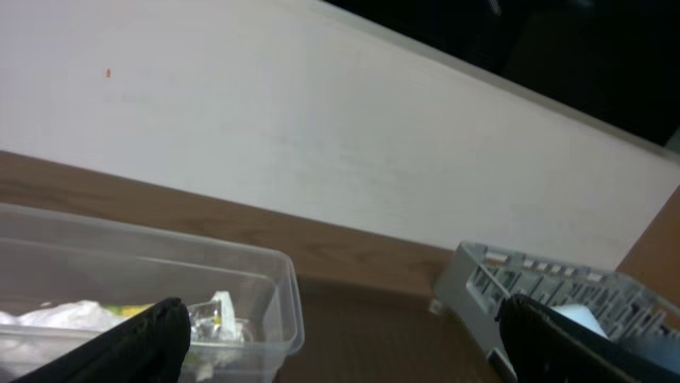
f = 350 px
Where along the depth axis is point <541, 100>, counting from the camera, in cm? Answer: It's roughly 69.1 cm from the lens.
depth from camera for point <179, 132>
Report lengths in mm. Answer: Maybe 574 mm.
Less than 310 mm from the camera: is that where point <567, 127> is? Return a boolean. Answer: false
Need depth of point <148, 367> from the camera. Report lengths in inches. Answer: The camera is 3.1 in from point <148, 367>.
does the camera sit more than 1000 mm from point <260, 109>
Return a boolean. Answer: false
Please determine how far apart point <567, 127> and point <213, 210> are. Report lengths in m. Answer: Looks like 0.735 m.
